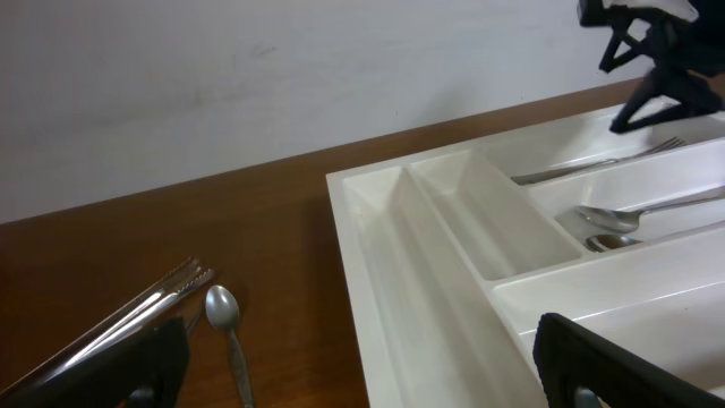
Along the gripper's axis, how far is the metal spoon at (620,221) ahead of the jaws?
approx. 23.4 centimeters

how far is the metal spoon at (620,221) off the gripper centerline, left or right?
24.4 centimeters to the right

